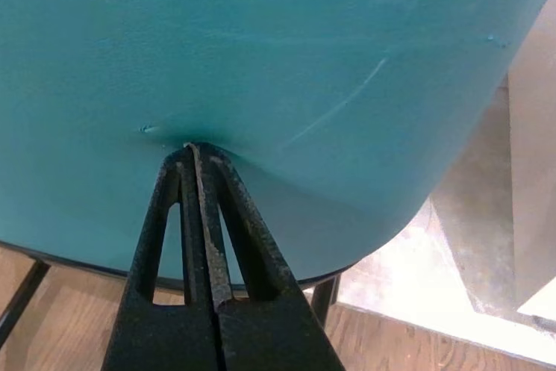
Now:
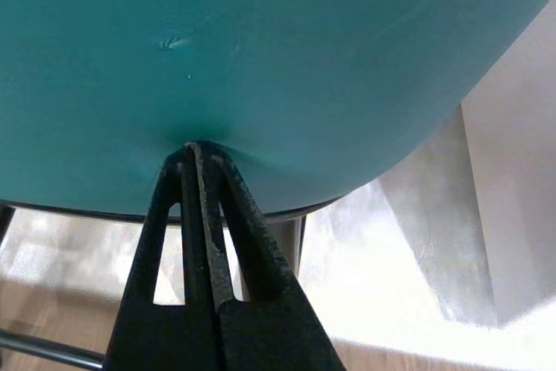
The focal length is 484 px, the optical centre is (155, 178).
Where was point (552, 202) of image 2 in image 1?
out of view
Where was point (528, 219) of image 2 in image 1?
[548, 213]
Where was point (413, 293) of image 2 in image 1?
[447, 285]
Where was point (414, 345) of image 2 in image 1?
[441, 327]
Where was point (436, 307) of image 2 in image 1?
[466, 298]
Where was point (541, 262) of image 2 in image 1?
[552, 247]
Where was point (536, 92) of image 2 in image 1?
out of view
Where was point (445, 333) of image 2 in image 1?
[472, 321]
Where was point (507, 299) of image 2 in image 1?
[525, 284]
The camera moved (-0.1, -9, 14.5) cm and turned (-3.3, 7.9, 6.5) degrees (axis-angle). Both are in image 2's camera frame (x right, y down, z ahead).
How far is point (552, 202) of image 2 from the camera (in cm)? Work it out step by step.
In image 1: out of view, so can't triangulate
Estimated depth ≈ 49.4 cm
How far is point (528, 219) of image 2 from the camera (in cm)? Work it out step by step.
In image 1: (548, 213)
Lens distortion: small
Corrected for the turn = (548, 213) rotated by (3.3, -7.9, -6.5) degrees = (448, 146)
Shift in x = 448 - 528 = -80 px
Pixels from centre = 448 - 155 = 293 px
Depth = (focal length × move right - pixels from centre × move ahead) / shift = (484 × (-0.1) - 293 × 14.5) / (-80) = (-48.4 - 4248.5) / (-80) = -4296.9 / (-80) = 53.7 cm
